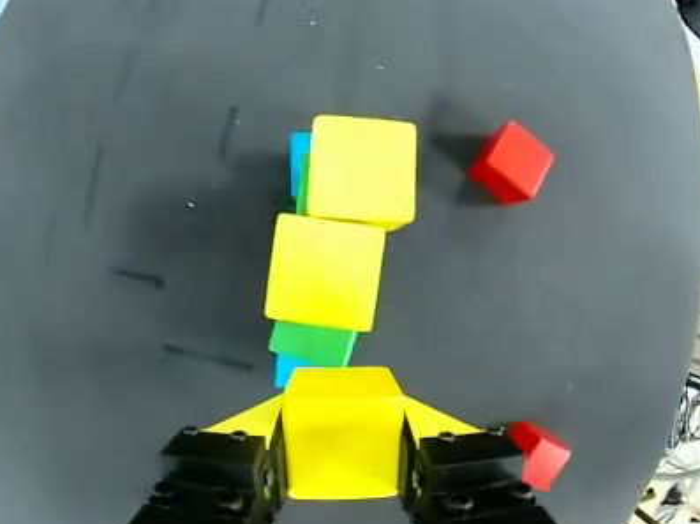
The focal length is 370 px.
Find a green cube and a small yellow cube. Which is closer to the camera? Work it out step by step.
Green cube: at (321, 348), depth ≈ 13.1 cm
Small yellow cube: at (327, 262), depth ≈ 10.3 cm
Comparison: 10.3 < 13.1
Closer: small yellow cube
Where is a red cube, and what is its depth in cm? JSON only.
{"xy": [510, 168], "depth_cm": 16.5}
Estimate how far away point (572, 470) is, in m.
0.20
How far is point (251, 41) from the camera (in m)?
0.19
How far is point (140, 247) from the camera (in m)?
0.19
